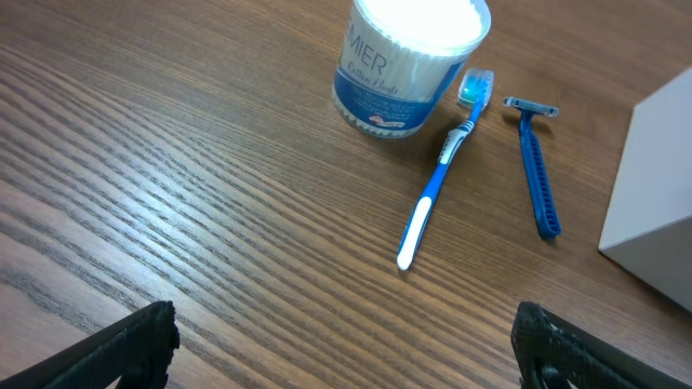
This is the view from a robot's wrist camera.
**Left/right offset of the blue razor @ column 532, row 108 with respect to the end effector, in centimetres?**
right by 14.5 cm

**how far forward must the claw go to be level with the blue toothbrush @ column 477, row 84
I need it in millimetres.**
approximately 218 mm

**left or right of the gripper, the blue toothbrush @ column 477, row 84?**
right

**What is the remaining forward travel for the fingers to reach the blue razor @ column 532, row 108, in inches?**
approximately 8.0 in

